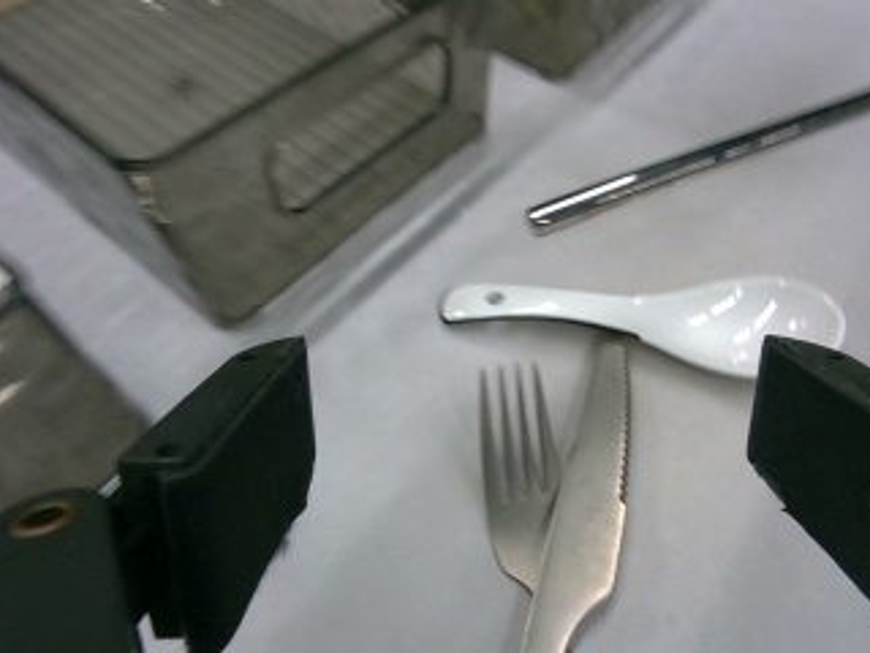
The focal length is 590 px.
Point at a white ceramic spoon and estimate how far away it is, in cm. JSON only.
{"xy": [705, 322], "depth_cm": 21.3}
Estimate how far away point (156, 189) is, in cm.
15.1
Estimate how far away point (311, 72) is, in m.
0.167
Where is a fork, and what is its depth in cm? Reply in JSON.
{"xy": [520, 455], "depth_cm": 18.8}
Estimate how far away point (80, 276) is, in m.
0.217
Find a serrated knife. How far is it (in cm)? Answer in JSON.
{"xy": [585, 540], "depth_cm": 16.8}
